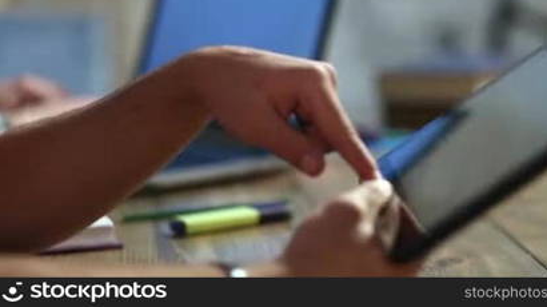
**Question:** Which is farther from the spot the photo was taken from, the surface at (402, 87) or the pen at (187, 211)?
**Answer:** The surface at (402, 87)

**Question:** 70 cm — is the tablet at (504, 139) closer than that to the camera? Yes or no?
**Answer:** No

**Question:** What's farther from the viewpoint: the surface at (127, 248) or the laptop at (239, 15)?
**Answer:** The laptop at (239, 15)

**Question:** Depth of the notebook at (90, 238) from the viewer, in cm? No need to be exact.
**Answer:** 161 cm

**Question:** Not the pixel distance, the real one: how far is the pen at (187, 211) from the notebook at (90, 238), in cm? No need to be exact.
**Answer:** 14 cm

